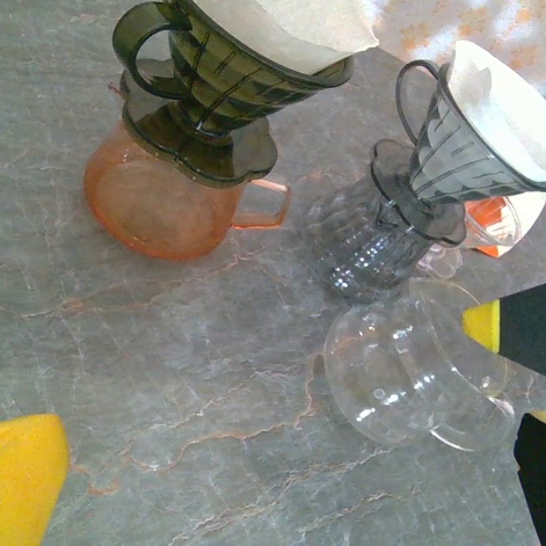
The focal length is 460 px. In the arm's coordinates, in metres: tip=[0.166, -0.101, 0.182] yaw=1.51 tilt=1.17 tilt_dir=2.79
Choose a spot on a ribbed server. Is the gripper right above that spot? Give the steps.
Ribbed server: at (365, 239)
Going straight down, the gripper lands at: (90, 526)
Error right in the picture ≈ 0.139 m
Error up in the picture ≈ 0.193 m
Picture right, in the arm's axes = (cos(yaw), sin(yaw)) = (cos(1.51), sin(1.51)) = (0.061, 0.998)
Picture up, in the arm's axes = (-sin(yaw), cos(yaw)) = (-0.998, 0.061)
Move = error right · picture right + error up · picture up = 0.139 · (0.061, 0.998) + 0.193 · (-0.998, 0.061) = (-0.184, 0.150) m
Target = tip + move = (0.166, -0.101) + (-0.184, 0.150) = (-0.018, 0.049) m
Length of the move = √((-0.184)² + 0.150²) = 0.237 m
Lined up (within 0.02 m)? 0.237 ≥ 0.02, so no
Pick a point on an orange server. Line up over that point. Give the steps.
Orange server: at (157, 204)
Going straight down, the gripper lands at: (90, 526)
Error right in the picture ≈ -0.006 m (measured parallel to the ground, though from here the point appears right of the landing spot)
Error up in the picture ≈ 0.198 m
Picture right, in the arm's axes = (cos(yaw), sin(yaw)) = (cos(1.51), sin(1.51)) = (0.061, 0.998)
Picture up, in the arm's axes = (-sin(yaw), cos(yaw)) = (-0.998, 0.061)
Move = error right · picture right + error up · picture up = -0.006 · (0.061, 0.998) + 0.198 · (-0.998, 0.061) = (-0.198, 0.006) m
Target = tip + move = (0.166, -0.101) + (-0.198, 0.006) = (-0.032, -0.095) m
Length of the move = √((-0.198)² + 0.006²) = 0.198 m
Lined up to begin with (within 0.02 m)? 0.198 ≥ 0.02, so no
